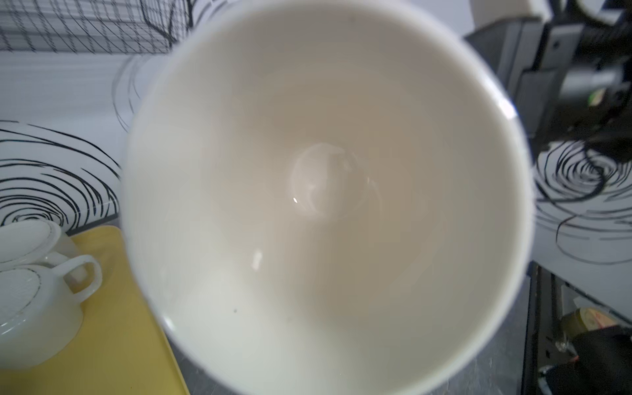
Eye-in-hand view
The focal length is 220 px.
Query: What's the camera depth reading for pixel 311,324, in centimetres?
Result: 8.5 cm
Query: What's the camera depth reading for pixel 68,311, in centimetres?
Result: 28.3 cm
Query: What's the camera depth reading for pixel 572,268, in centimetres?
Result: 52.0 cm
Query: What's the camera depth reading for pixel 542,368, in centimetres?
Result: 36.9 cm
